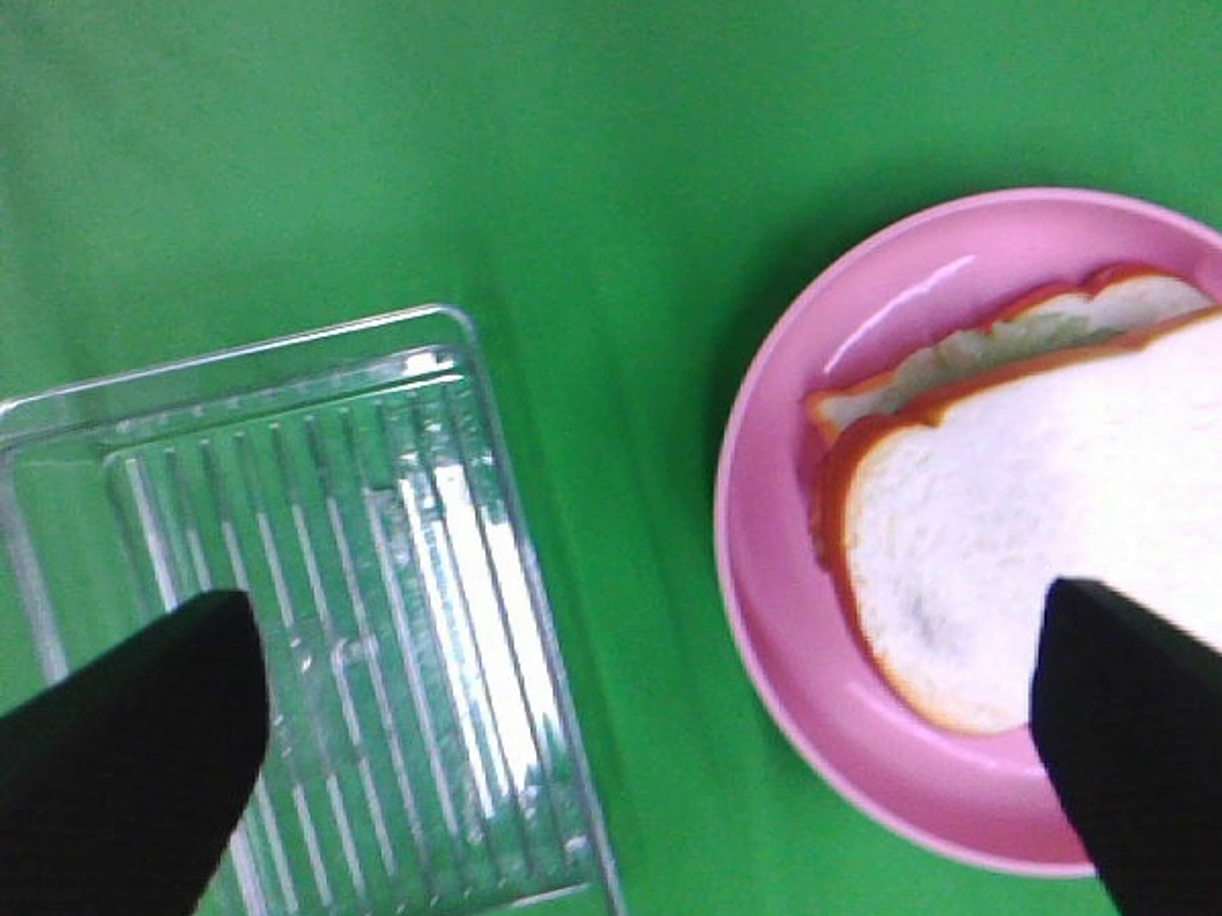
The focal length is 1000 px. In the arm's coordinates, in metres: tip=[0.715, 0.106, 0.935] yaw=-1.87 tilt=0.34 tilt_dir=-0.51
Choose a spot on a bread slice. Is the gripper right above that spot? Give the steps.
Bread slice: at (1123, 296)
Going straight down, the gripper lands at: (587, 468)
Error right in the picture ≈ 0.162 m
Error up in the picture ≈ 0.057 m
Picture right, in the arm's axes = (cos(yaw), sin(yaw)) = (cos(-1.87), sin(-1.87)) = (-0.295, -0.956)
Picture up, in the arm's axes = (-sin(yaw), cos(yaw)) = (0.956, -0.295)
Move = error right × picture right + error up × picture up = 0.162 × (-0.295, -0.956) + 0.057 × (0.956, -0.295) = (0.007, -0.172) m
New position = tip + move = (0.715, 0.106) + (0.007, -0.172) = (0.722, -0.066) m
Distance to move = √(0.007² + (-0.172)²) = 0.172 m
Lined up (within 0.02 m)? 0.172 ≥ 0.02, so no
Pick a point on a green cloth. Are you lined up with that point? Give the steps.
Green cloth: at (608, 149)
Going straight down, the gripper lands at: (587, 468)
Error right in the picture ≈ 0.006 m
Error up in the picture ≈ 0.103 m
Picture right, in the arm's axes = (cos(yaw), sin(yaw)) = (cos(-1.87), sin(-1.87)) = (-0.295, -0.956)
Picture up, in the arm's axes = (-sin(yaw), cos(yaw)) = (0.956, -0.295)
Move = error right × picture right + error up × picture up = 0.006 × (-0.295, -0.956) + 0.103 × (0.956, -0.295) = (0.097, -0.036) m
New position = tip + move = (0.715, 0.106) + (0.097, -0.036) = (0.812, 0.070) m
Distance to move = √(0.097² + (-0.036)²) = 0.103 m
Lined up (within 0.02 m)? 0.103 ≥ 0.02, so no
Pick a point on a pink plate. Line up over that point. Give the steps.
Pink plate: at (972, 800)
Going straight down, the gripper lands at: (587, 468)
Error right in the picture ≈ 0.121 m
Error up in the picture ≈ -0.101 m
Picture right, in the arm's axes = (cos(yaw), sin(yaw)) = (cos(-1.87), sin(-1.87)) = (-0.295, -0.956)
Picture up, in the arm's axes = (-sin(yaw), cos(yaw)) = (0.956, -0.295)
Move = error right × picture right + error up × picture up = 0.121 × (-0.295, -0.956) + (-0.101) × (0.956, -0.295) = (-0.132, -0.086) m
New position = tip + move = (0.715, 0.106) + (-0.132, -0.086) = (0.583, 0.020) m
Distance to move = √((-0.132)² + (-0.086)²) = 0.158 m
Already lined up (within 0.02 m)? 0.158 ≥ 0.02, so no
